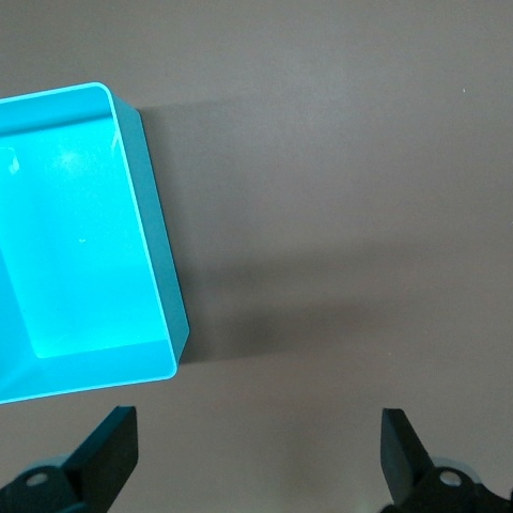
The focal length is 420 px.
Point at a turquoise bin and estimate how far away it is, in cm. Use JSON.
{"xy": [62, 299], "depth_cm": 55.2}
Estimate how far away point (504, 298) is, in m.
0.549
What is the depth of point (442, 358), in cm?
56.9
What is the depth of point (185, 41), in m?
0.481
